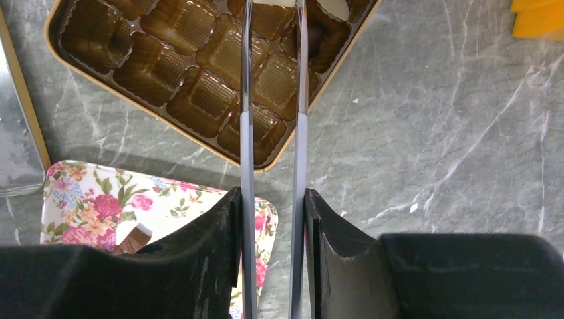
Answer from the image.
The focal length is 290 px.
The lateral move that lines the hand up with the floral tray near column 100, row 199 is 0.173 metres to the left.
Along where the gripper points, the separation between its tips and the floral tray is 0.065 metres.
